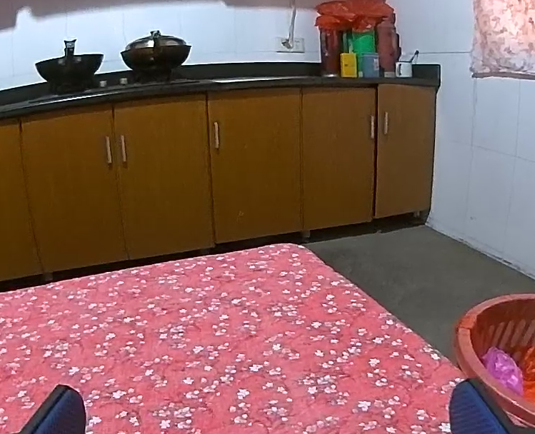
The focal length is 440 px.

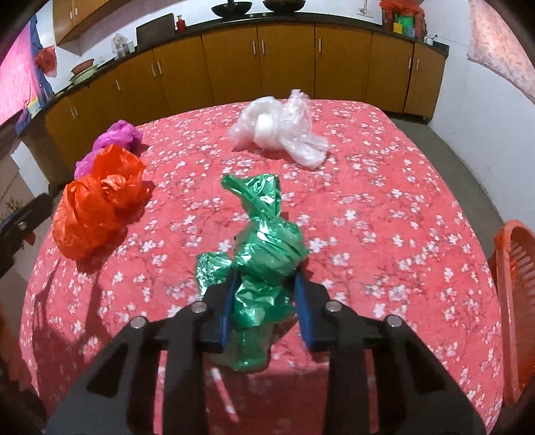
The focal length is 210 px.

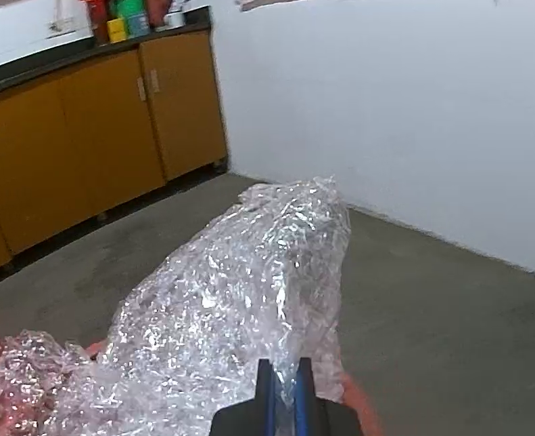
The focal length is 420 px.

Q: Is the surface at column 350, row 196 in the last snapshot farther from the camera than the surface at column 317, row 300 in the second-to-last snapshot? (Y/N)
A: Y
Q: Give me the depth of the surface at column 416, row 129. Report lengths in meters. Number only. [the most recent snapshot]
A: 1.23
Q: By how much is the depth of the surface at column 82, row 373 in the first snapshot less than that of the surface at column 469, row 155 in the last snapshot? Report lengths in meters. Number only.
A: 0.73
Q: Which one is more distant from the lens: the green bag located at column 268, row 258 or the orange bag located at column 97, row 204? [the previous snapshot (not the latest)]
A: orange bag
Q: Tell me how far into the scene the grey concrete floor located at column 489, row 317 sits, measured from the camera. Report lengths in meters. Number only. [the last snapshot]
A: 0.95
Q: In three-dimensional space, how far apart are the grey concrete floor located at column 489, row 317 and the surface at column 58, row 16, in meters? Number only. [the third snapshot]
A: 2.30
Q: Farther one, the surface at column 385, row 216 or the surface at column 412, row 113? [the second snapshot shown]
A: surface at column 412, row 113
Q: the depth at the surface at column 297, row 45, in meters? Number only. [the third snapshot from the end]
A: 2.33
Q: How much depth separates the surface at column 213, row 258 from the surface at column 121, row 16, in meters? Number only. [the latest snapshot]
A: 1.71
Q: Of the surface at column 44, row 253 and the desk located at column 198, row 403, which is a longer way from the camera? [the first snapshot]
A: surface at column 44, row 253
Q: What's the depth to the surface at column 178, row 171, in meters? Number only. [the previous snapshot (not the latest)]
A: 0.21
